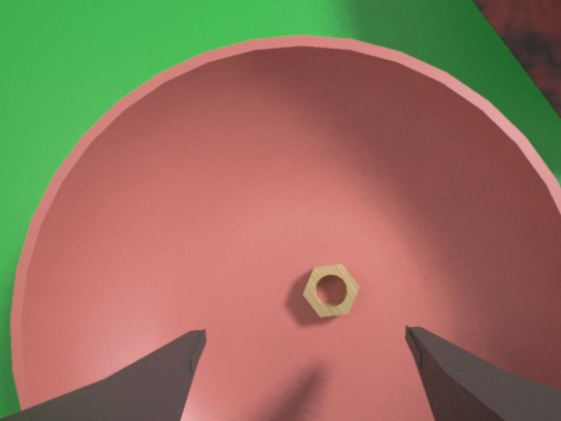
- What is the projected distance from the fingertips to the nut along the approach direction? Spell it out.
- Two centimetres
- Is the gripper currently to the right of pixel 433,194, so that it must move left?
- No
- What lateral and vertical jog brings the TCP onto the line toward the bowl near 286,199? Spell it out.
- Left: one centimetre, up: three centimetres
